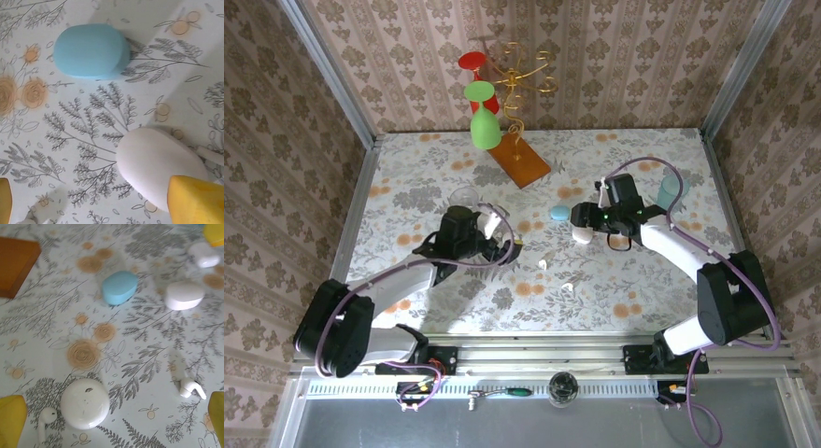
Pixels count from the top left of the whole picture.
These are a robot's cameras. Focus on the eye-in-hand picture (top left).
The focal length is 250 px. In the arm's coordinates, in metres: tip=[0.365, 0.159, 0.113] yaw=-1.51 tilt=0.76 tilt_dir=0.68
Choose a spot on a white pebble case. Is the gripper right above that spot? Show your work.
White pebble case: pixel (155, 160)
Going straight down, the gripper lands at: (144, 166)
Offset right in the image ≈ 0.007 m
Offset up in the image ≈ 0.005 m
Image right, in the arm's axes = (cos(yaw), sin(yaw)) = (cos(-1.51), sin(-1.51)) = (0.061, -0.998)
Image up, in the arm's axes = (-sin(yaw), cos(yaw)) = (0.998, 0.061)
Move = offset right × image right + offset up × image up = 0.007 × (0.061, -0.998) + 0.005 × (0.998, 0.061) = (0.005, -0.007) m
Target = tip + move = (0.365, 0.159) + (0.005, -0.007) = (0.370, 0.152) m
Length of the move = √(0.005² + (-0.007)²) = 0.009 m
Lined up (within 0.02 m)? 0.009 < 0.02, so yes
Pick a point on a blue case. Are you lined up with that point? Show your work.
Blue case: pixel (91, 50)
Going straight down, the gripper lands at: (144, 166)
Offset right in the image ≈ -0.034 m
Offset up in the image ≈ 0.081 m
Image right, in the arm's axes = (cos(yaw), sin(yaw)) = (cos(-1.51), sin(-1.51)) = (0.061, -0.998)
Image up, in the arm's axes = (-sin(yaw), cos(yaw)) = (0.998, 0.061)
Move = offset right × image right + offset up × image up = -0.034 × (0.061, -0.998) + 0.081 × (0.998, 0.061) = (0.079, 0.039) m
Target = tip + move = (0.365, 0.159) + (0.079, 0.039) = (0.444, 0.198) m
Length of the move = √(0.079² + 0.039²) = 0.088 m
Lined up (within 0.02 m)? 0.088 ≥ 0.02, so no
